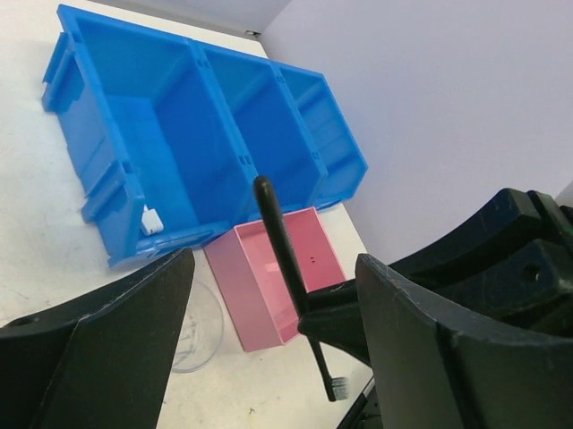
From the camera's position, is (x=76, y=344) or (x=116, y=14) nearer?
(x=76, y=344)

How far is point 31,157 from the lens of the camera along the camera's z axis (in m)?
0.36

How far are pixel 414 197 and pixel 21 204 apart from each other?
628 millimetres

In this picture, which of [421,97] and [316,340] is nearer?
[316,340]

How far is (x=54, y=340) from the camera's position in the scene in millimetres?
63

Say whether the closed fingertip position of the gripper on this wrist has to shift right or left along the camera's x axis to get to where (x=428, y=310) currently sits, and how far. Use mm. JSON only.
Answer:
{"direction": "right", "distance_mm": 39}

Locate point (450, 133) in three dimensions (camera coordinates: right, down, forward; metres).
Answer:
(0.302, -0.154, 0.635)

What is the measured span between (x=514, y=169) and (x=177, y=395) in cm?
61.1

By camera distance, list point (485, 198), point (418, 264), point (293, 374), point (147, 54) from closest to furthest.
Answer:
point (418, 264)
point (147, 54)
point (293, 374)
point (485, 198)

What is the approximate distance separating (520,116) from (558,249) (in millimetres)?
553

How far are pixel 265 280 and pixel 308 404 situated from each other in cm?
18.0

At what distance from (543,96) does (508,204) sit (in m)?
0.54

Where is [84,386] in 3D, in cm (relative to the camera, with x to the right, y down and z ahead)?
(-4.2, 3.5, 7.3)

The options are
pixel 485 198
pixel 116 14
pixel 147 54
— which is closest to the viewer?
pixel 147 54

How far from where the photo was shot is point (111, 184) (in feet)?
1.03

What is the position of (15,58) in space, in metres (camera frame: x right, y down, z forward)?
(-0.298, -0.177, 0.385)

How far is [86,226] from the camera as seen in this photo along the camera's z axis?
0.37 metres

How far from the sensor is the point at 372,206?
75.4 centimetres

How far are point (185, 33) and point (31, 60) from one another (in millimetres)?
301

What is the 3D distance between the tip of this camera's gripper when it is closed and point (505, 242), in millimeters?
101

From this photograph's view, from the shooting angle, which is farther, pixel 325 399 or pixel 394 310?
pixel 325 399

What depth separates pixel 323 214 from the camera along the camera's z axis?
69.0cm

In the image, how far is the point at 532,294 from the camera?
0.405 feet

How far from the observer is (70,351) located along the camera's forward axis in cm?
6.8

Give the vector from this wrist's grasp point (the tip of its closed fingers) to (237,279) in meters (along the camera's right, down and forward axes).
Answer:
(-0.052, 0.057, 0.278)

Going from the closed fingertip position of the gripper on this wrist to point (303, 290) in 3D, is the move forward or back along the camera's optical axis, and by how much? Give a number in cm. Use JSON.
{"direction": "forward", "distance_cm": 3.1}

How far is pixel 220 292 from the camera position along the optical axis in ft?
1.49
